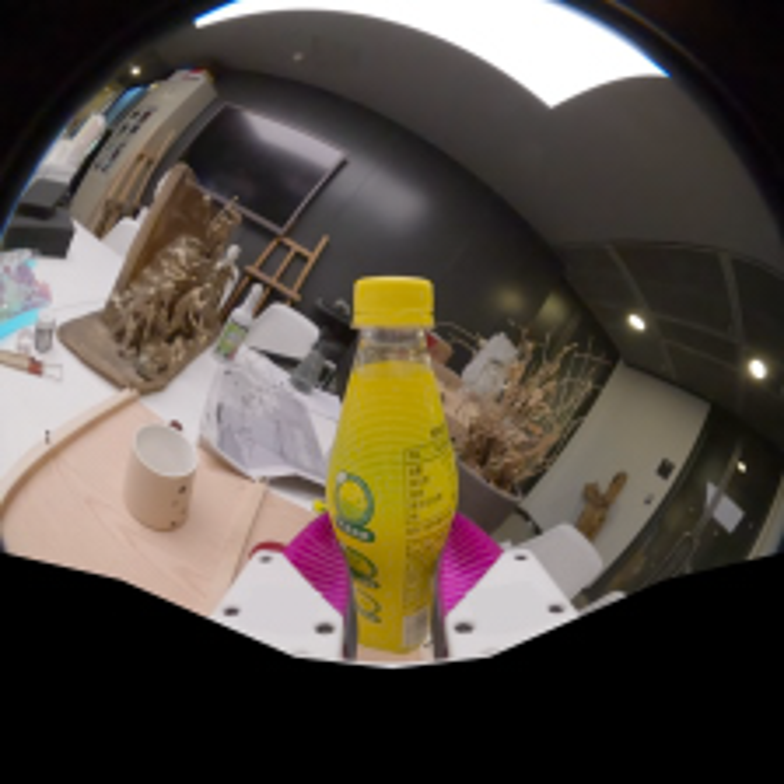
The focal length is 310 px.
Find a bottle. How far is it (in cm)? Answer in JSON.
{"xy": [393, 474], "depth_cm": 10.0}
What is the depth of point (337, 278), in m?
2.336
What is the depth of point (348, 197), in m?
2.146
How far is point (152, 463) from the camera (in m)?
0.273
